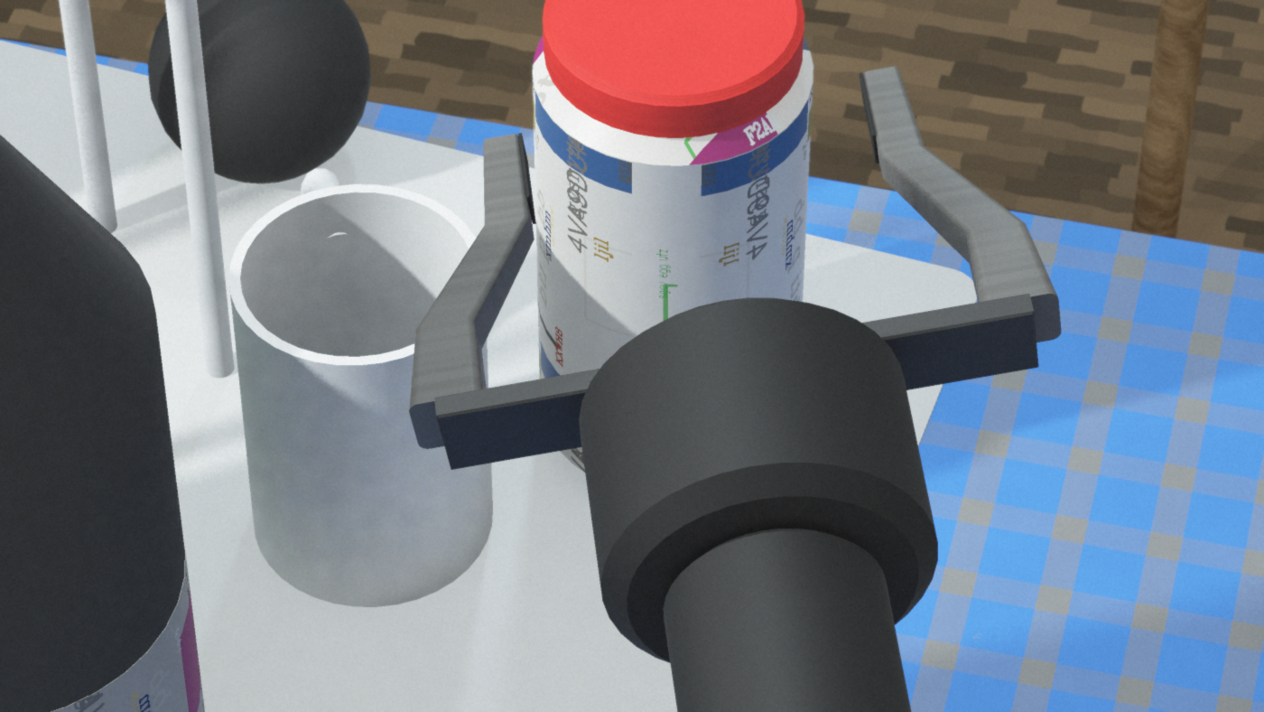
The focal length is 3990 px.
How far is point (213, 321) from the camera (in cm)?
113.9
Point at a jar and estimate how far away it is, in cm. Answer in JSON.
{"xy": [664, 166], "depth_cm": 102.6}
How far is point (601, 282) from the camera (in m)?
1.063
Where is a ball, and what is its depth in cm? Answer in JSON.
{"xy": [271, 84], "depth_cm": 116.6}
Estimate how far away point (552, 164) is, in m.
1.050
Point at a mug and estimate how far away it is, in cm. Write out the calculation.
Location: (349, 416)
Edges: (346, 185), (376, 606)
Apparent size = √((376 - 346)² + (606 - 185)²) = 422 px
Physical size ≈ 11.7 cm
Distance = focal length × physical size / apparent size = 3990 × 11.7 / 422 = 110.6 cm
